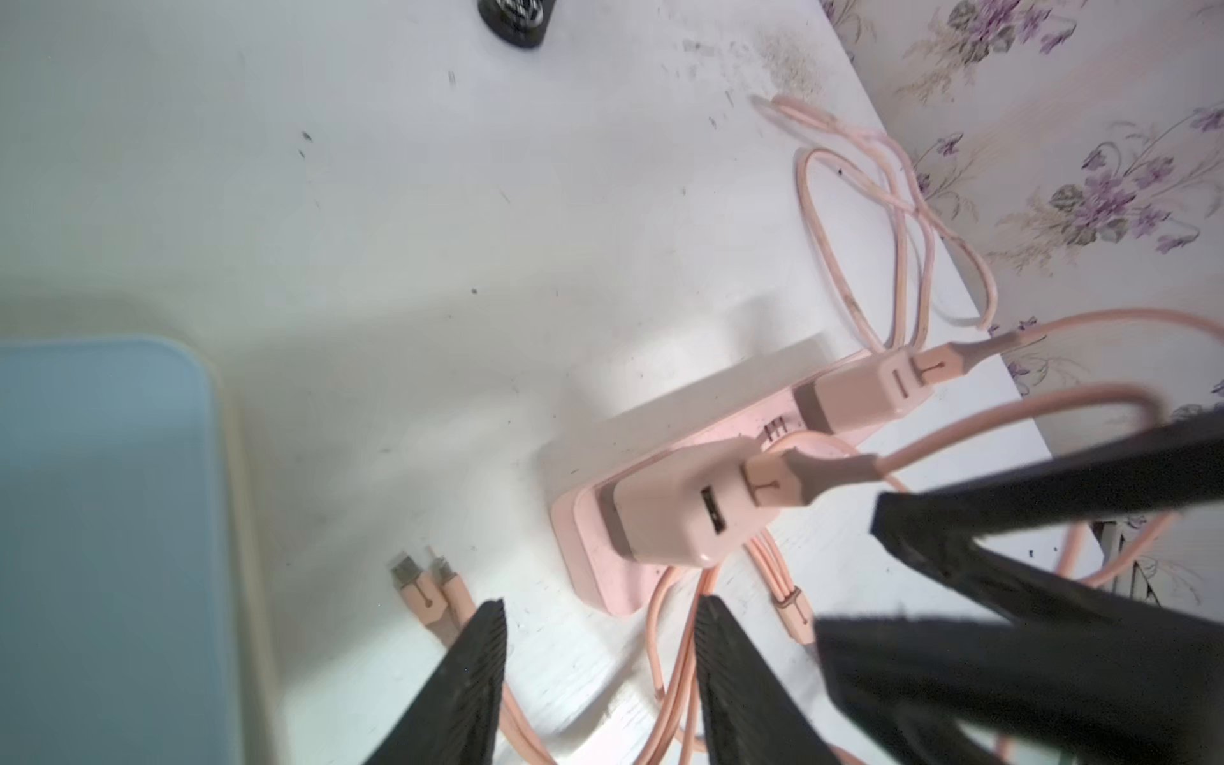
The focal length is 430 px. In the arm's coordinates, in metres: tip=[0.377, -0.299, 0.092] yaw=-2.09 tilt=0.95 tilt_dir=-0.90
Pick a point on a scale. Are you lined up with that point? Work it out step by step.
Scale: at (99, 530)
Spot straight below the gripper: (510, 599)
Error right in the image ~ -0.101 m
Error up in the image ~ 0.017 m
Image right, in the arm's axes = (cos(yaw), sin(yaw)) = (cos(-2.09), sin(-2.09)) = (-0.496, -0.868)
Image up, in the arm's axes = (-sin(yaw), cos(yaw)) = (0.868, -0.496)
Move = error right * image right + error up * image up = -0.101 * (-0.496, -0.868) + 0.017 * (0.868, -0.496) = (0.065, 0.079) m
Goal = tip + move = (0.377, -0.299) + (0.065, 0.079) = (0.442, -0.220) m
Distance to move = sqrt(0.065**2 + 0.079**2) = 0.102 m
Lined up (within 0.02 m)? 0.102 >= 0.02, so no
